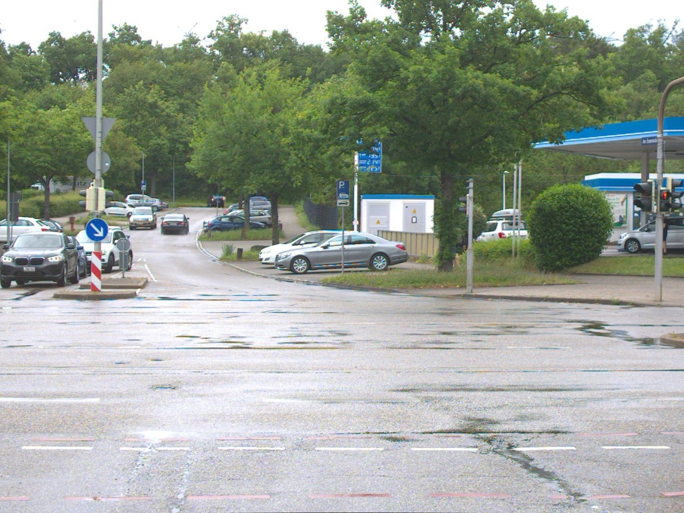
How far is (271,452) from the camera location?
415 inches

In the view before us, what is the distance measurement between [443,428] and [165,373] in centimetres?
521

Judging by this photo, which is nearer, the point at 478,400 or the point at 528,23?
the point at 478,400

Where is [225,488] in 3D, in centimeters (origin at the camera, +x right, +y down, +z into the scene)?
(-71, 141, 893)

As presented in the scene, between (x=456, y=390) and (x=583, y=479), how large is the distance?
529 centimetres

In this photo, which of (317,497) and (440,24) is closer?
(317,497)

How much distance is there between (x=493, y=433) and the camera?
1181 cm

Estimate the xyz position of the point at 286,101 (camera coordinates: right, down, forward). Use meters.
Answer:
(-2.64, -7.25, 69.09)

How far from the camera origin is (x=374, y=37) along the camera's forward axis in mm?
43616

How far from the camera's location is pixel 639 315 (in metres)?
29.8

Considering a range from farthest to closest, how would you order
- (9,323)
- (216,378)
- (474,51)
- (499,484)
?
(474,51), (9,323), (216,378), (499,484)

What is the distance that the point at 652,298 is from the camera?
3613cm

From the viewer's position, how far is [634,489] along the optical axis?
918 cm

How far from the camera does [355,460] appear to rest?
10213mm

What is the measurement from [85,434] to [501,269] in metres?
33.6

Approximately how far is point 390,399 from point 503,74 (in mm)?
30058

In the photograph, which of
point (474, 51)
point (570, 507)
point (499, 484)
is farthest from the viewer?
point (474, 51)

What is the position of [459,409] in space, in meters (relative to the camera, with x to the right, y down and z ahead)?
(1.07, 1.38, 13.29)

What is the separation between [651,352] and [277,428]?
31.9 feet

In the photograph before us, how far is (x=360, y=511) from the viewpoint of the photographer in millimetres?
8342

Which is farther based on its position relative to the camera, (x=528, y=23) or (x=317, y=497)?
(x=528, y=23)

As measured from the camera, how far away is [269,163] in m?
67.9

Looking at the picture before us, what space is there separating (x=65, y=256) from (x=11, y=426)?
30834 mm
